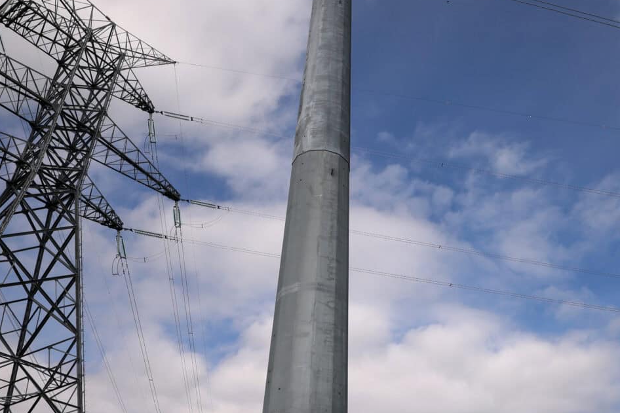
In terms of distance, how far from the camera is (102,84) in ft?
151

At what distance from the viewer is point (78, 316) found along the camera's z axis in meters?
41.1

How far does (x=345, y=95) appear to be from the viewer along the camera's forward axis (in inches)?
691

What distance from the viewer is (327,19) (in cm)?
1847

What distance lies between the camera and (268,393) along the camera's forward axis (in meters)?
14.5

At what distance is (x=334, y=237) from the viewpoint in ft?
51.2

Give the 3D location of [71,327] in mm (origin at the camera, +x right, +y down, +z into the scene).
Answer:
(-13580, 7087, 41017)

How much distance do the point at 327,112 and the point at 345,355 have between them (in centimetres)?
603

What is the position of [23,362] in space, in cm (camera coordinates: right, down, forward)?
(-1564, 872, 3950)

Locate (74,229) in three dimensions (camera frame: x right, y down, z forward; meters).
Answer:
(-13.79, 1.39, 42.22)

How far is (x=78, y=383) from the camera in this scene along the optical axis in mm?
40097

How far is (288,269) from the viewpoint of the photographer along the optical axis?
50.7 feet

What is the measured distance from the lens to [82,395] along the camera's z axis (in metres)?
39.9
